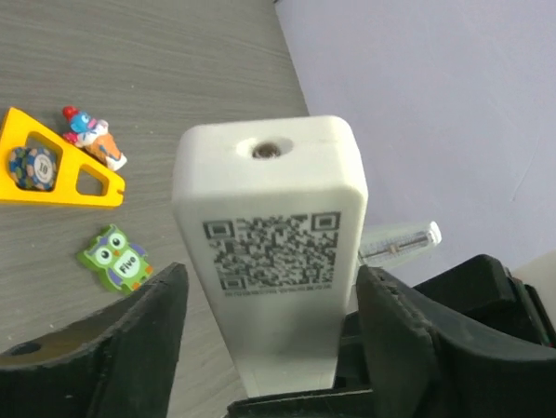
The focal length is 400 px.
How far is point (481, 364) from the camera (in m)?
0.062
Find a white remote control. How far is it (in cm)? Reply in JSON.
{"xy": [271, 191], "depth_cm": 7.9}
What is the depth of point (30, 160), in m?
0.369
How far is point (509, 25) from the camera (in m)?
0.660
